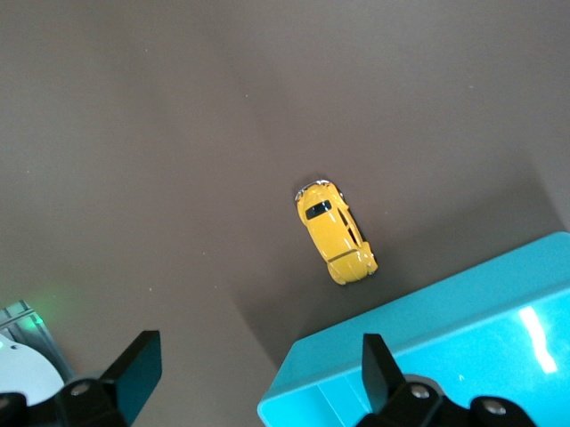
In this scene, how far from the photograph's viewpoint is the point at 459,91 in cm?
30.1

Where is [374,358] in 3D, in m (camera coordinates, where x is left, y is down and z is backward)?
(-0.032, 0.053, -0.126)

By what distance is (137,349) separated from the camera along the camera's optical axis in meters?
0.13

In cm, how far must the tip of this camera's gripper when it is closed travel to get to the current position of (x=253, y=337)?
26.7

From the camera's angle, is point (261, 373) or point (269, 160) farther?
point (261, 373)

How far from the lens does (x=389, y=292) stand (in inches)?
14.28

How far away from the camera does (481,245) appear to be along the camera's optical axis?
330 mm

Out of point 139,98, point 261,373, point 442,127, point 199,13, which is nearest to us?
point 442,127

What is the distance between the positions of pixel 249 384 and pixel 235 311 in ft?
0.34

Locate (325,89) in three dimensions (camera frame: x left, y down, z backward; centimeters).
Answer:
(-3.6, -11.9, -32.5)

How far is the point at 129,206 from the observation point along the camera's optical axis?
1.333 feet

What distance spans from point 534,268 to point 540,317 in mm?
95

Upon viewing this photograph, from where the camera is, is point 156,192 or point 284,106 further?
point 156,192

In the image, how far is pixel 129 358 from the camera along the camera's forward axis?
4.90 inches

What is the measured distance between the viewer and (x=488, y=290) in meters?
0.28

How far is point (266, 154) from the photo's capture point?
0.35 m

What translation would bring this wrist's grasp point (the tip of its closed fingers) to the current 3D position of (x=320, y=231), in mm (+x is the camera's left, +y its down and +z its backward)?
(-42, -44, -165)

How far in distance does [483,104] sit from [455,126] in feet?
0.09

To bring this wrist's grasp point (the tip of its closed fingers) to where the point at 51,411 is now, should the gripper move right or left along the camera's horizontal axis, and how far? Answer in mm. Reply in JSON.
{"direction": "left", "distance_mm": 58}

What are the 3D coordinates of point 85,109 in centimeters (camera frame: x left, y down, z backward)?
(22.8, -11.9, -38.7)

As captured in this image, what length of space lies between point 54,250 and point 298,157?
0.35 meters

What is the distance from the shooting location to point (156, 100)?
366mm

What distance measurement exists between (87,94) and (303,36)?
24.8 cm

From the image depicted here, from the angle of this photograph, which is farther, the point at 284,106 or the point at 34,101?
the point at 34,101

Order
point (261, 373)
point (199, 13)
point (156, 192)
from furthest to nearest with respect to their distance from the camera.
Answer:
1. point (261, 373)
2. point (156, 192)
3. point (199, 13)

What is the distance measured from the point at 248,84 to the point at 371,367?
29.0 centimetres

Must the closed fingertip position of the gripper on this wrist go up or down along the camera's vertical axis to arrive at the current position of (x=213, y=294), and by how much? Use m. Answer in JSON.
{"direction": "down", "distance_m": 0.035}
